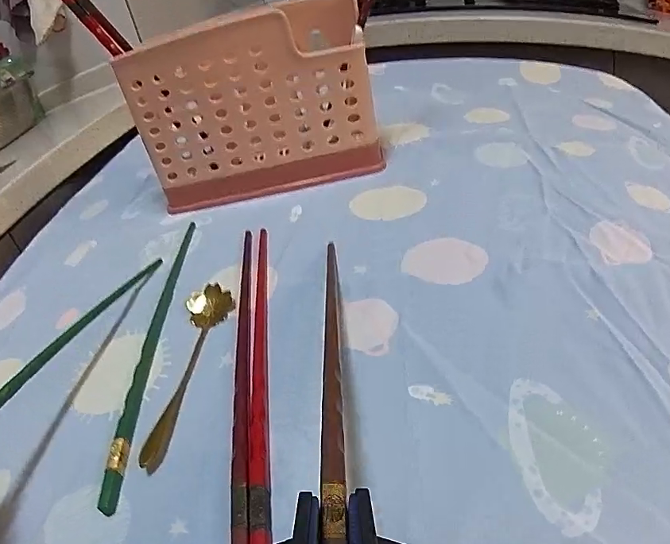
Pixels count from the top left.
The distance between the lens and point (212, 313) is 27.1 cm.
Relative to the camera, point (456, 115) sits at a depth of 47.2 cm.
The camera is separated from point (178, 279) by 31.8 cm.
